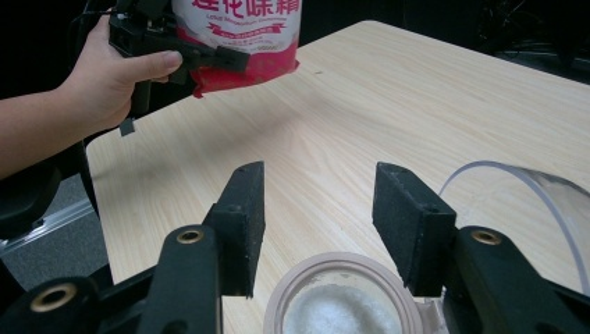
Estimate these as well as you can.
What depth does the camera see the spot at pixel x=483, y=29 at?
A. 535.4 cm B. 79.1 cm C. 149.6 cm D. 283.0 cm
C
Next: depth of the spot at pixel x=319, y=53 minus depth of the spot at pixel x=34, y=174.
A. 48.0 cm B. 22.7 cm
B
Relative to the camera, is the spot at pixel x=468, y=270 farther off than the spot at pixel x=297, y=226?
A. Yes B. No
B
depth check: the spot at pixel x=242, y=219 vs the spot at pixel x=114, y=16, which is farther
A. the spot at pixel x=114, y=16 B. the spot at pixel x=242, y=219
A
